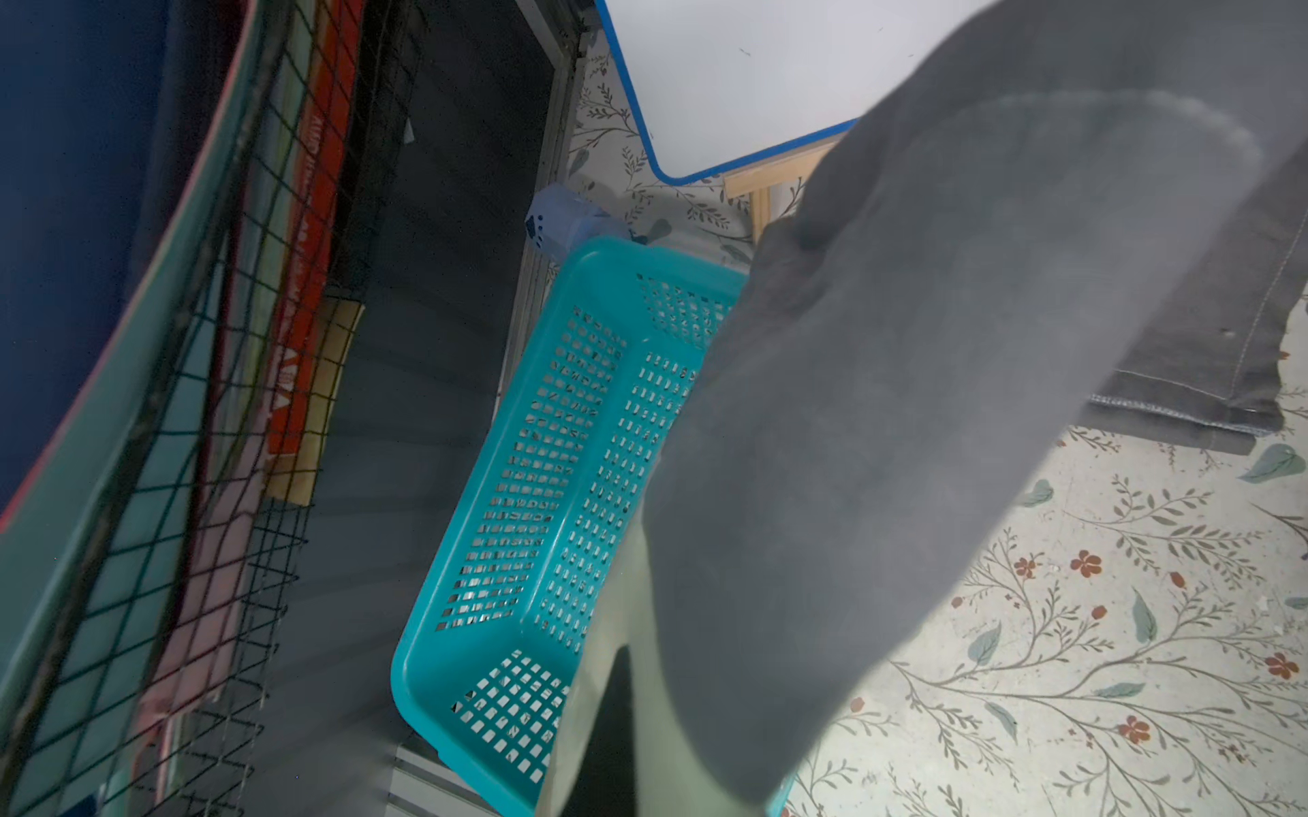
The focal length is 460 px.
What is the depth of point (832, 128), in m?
0.307
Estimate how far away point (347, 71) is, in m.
0.143
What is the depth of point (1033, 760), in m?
0.301
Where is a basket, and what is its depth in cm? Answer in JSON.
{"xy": [494, 495], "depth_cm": 34.1}
